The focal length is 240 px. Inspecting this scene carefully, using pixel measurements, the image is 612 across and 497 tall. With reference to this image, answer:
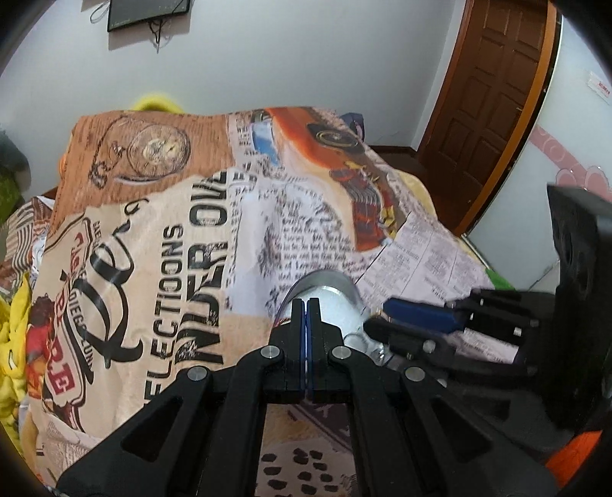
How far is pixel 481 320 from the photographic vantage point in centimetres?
11.2

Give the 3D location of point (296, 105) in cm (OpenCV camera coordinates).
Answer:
(-6.3, -84.9, 123.5)

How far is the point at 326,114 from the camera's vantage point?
2.025ft

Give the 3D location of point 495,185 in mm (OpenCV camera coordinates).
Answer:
(907, -295, 838)

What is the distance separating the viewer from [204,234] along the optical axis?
0.221 meters

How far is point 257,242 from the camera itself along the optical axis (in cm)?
21.6

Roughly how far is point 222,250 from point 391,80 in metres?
1.772

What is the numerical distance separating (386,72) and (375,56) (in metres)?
0.169

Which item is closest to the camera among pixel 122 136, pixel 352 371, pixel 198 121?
pixel 352 371

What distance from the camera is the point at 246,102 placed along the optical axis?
3.570 ft

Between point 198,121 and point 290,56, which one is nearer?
point 198,121

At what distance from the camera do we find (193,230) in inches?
8.65

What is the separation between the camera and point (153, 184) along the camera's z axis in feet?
1.043

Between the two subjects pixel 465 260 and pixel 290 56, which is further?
pixel 290 56

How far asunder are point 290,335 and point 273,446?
104 mm

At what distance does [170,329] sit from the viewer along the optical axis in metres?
0.160

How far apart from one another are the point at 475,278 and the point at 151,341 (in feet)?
1.233

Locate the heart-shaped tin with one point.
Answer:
[337,306]
